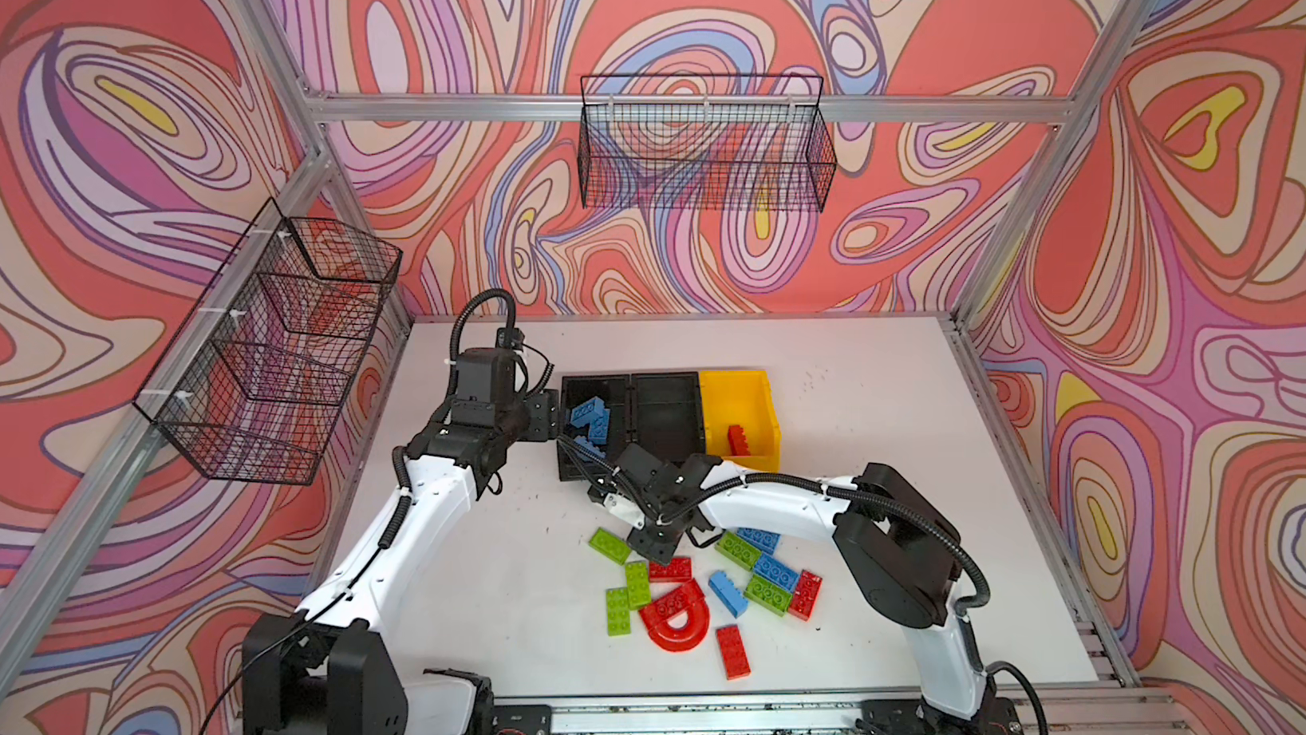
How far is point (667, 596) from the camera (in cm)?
84.3
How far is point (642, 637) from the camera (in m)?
0.828
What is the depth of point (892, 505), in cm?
56.6
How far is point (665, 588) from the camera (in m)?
0.869
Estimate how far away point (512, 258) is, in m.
1.176
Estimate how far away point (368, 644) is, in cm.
41.8
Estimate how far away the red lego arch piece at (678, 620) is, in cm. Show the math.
Real size ~ 9.3 cm
Edge pixels: (650, 638), (707, 603)
Size in pixels = sqrt((707 - 650)**2 + (638 - 603)**2) = 67 px
Focal length ~ 580 px
Depth = focal length * real size / size in pixels = 580 * 9.3 / 67 = 80.5 cm
